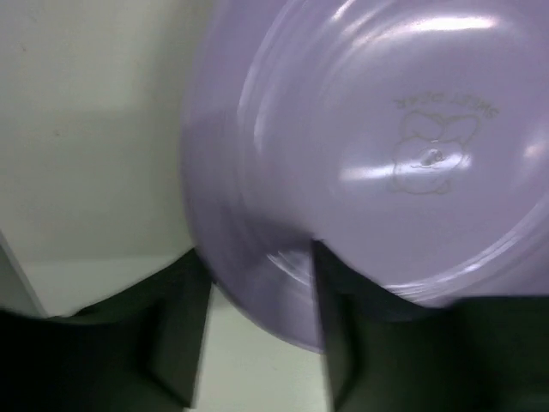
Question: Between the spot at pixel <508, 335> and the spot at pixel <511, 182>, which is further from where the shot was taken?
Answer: My answer is the spot at pixel <511, 182>.

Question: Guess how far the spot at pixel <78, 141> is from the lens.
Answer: Close to 4.7 inches.

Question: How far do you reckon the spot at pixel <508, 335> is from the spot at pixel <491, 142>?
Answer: Best guess: 5.0 inches.

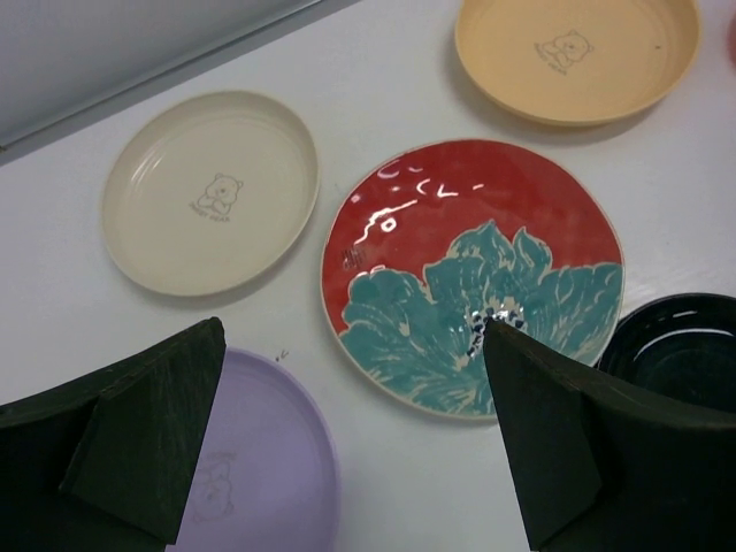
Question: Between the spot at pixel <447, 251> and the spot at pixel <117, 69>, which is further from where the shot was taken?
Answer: My answer is the spot at pixel <117, 69>.

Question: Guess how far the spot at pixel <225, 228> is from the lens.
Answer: Close to 15.3 inches.

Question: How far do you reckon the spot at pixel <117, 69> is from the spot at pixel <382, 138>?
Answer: Best guess: 12.5 inches.

